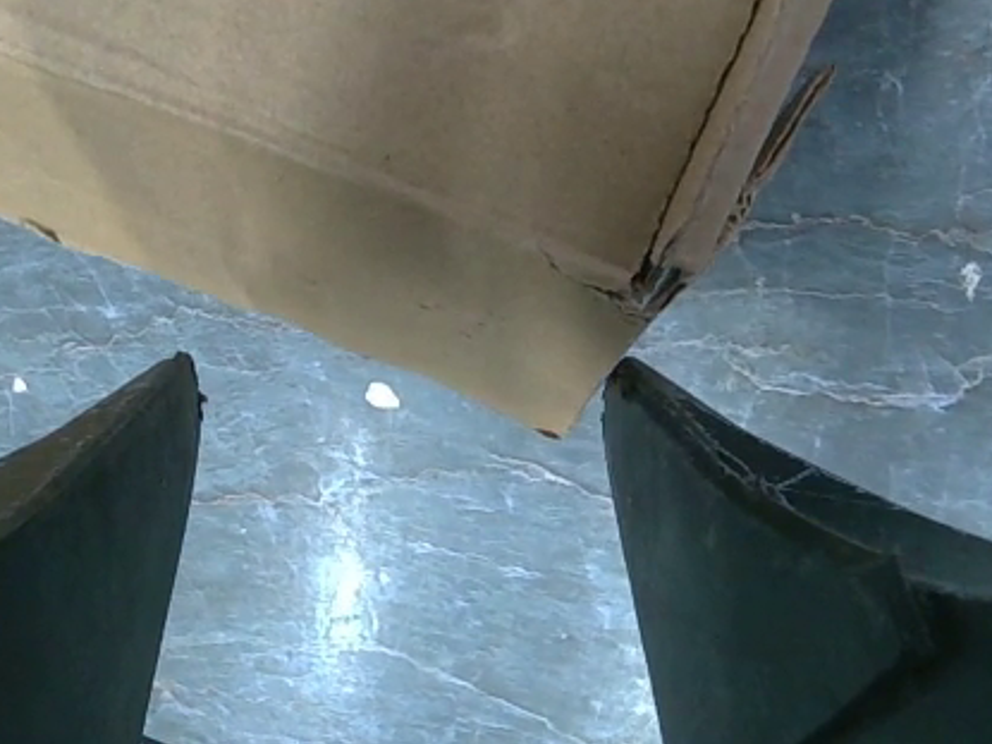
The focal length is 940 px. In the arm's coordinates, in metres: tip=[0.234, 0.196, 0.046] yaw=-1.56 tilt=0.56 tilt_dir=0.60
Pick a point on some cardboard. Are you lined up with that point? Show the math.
Cardboard: pixel (386, 22)
Spot straight below the gripper: (460, 289)
Error right in the image ≈ 0.008 m (as if seen from straight overhead; perspective puts the point's pixel left of the landing spot)
Error up in the image ≈ 0.061 m
Image right, in the arm's axes = (cos(yaw), sin(yaw)) = (cos(-1.56), sin(-1.56)) = (0.011, -1.000)
Image up, in the arm's axes = (-sin(yaw), cos(yaw)) = (1.000, 0.011)
Move = error right × image right + error up × image up = 0.008 × (0.011, -1.000) + 0.061 × (1.000, 0.011) = (0.061, -0.007) m
New position = tip + move = (0.234, 0.196) + (0.061, -0.007) = (0.295, 0.189) m
Distance to move = √(0.061² + (-0.007)²) = 0.061 m
Lined up (within 0.02 m)? 0.061 ≥ 0.02, so no
